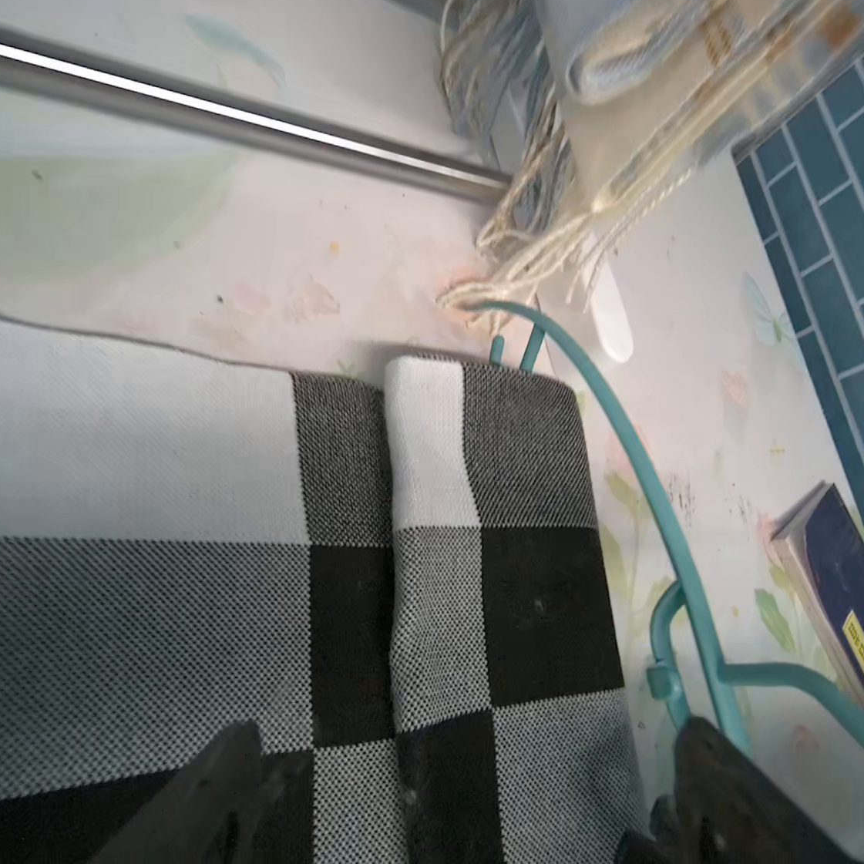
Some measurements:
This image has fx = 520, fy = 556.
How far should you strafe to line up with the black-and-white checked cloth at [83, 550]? left by 5.2 in
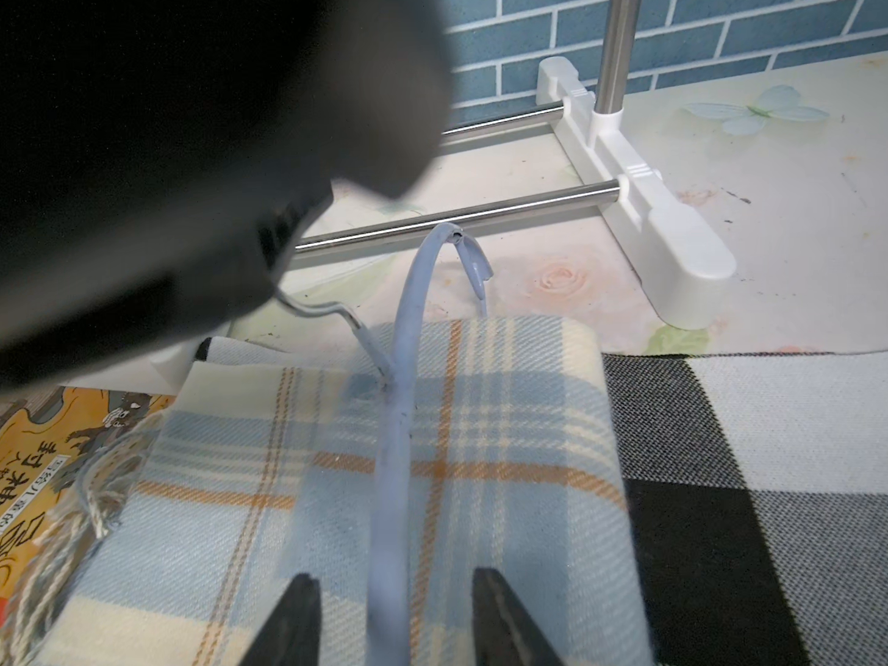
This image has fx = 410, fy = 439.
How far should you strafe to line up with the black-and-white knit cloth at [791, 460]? right by 8.0 in
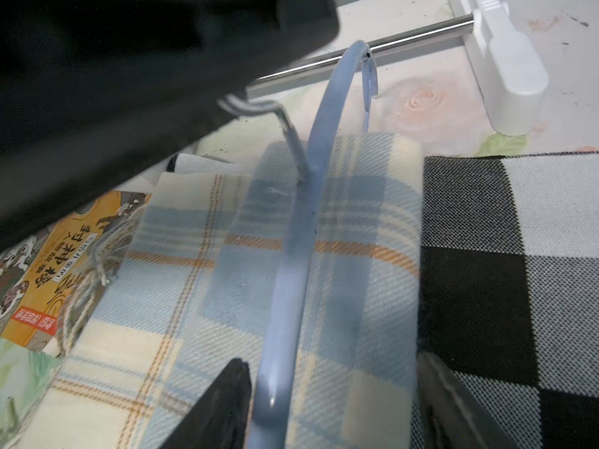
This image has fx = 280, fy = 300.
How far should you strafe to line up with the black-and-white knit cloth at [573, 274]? right by 6.1 in
